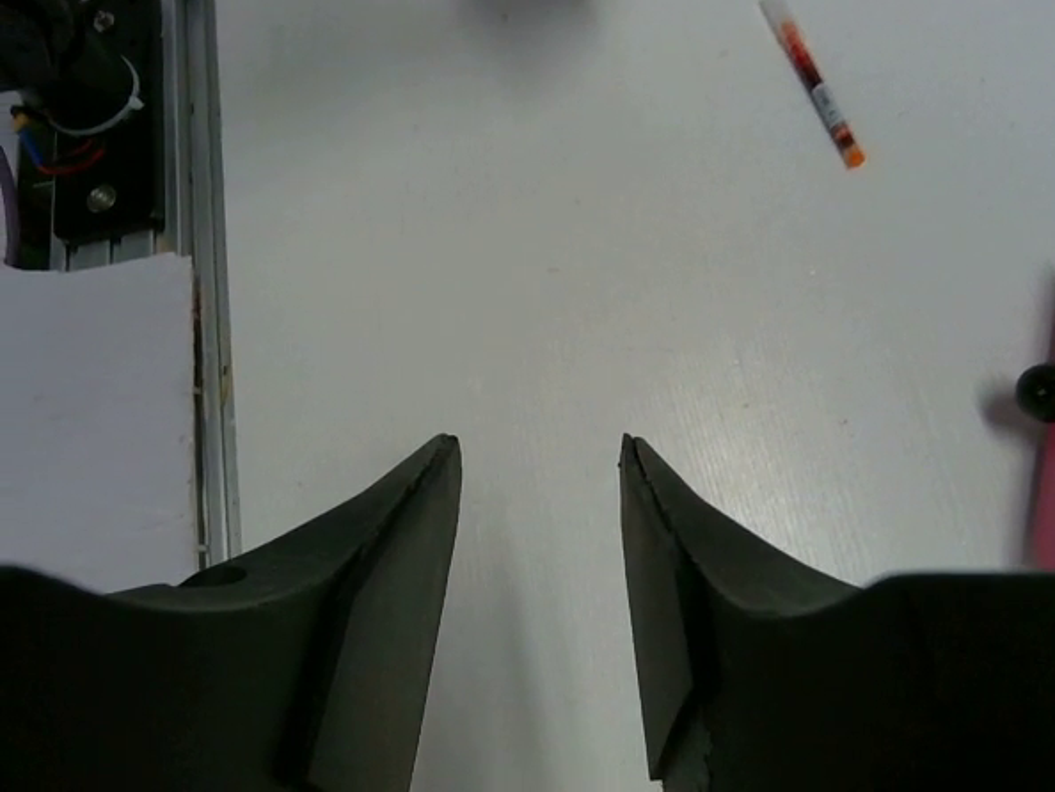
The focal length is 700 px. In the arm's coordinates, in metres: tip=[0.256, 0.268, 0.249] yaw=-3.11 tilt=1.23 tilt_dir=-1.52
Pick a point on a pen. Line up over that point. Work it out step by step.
Pen: pixel (775, 9)
Where the gripper would land: (583, 557)
Offset right in the image ≈ 0.130 m
Offset up in the image ≈ 0.359 m
Image right, in the arm's axes = (cos(yaw), sin(yaw)) = (cos(-3.11), sin(-3.11)) = (-1.000, -0.032)
Image up, in the arm's axes = (-sin(yaw), cos(yaw)) = (0.032, -1.000)
Move = offset right × image right + offset up × image up = 0.130 × (-1.000, -0.032) + 0.359 × (0.032, -1.000) = (-0.119, -0.363) m
Target = tip + move = (0.256, 0.268) + (-0.119, -0.363) = (0.137, -0.095) m
Distance to move = √((-0.119)² + (-0.363)²) = 0.382 m
Lined up already (within 0.02 m)? 0.382 ≥ 0.02, so no
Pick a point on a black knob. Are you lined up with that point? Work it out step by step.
Black knob: pixel (1052, 393)
Where the gripper would land: (583, 557)
Offset right in the image ≈ 0.232 m
Offset up in the image ≈ 0.075 m
Image right, in the arm's axes = (cos(yaw), sin(yaw)) = (cos(-3.11), sin(-3.11)) = (-1.000, -0.032)
Image up, in the arm's axes = (-sin(yaw), cos(yaw)) = (0.032, -1.000)
Move = offset right × image right + offset up × image up = 0.232 × (-1.000, -0.032) + 0.075 × (0.032, -1.000) = (-0.230, -0.082) m
Target = tip + move = (0.256, 0.268) + (-0.230, -0.082) = (0.026, 0.186) m
Distance to move = √((-0.230)² + (-0.082)²) = 0.244 m
Lined up (within 0.02 m)? 0.244 ≥ 0.02, so no
